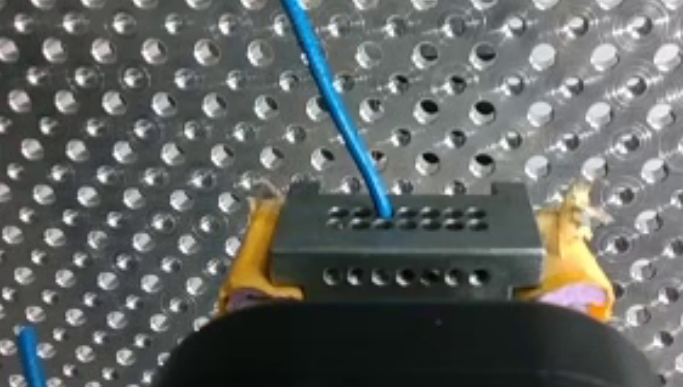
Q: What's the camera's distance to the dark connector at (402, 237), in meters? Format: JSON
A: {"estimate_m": 0.12}
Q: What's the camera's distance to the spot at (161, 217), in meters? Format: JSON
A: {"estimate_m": 0.30}
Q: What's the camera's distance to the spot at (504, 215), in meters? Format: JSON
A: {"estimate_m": 0.12}
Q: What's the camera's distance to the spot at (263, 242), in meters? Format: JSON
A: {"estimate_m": 0.13}
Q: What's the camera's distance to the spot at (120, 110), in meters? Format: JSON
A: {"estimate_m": 0.29}
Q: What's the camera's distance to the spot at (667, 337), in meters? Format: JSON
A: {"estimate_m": 0.27}
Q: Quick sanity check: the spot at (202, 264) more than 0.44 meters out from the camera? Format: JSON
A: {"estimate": false}
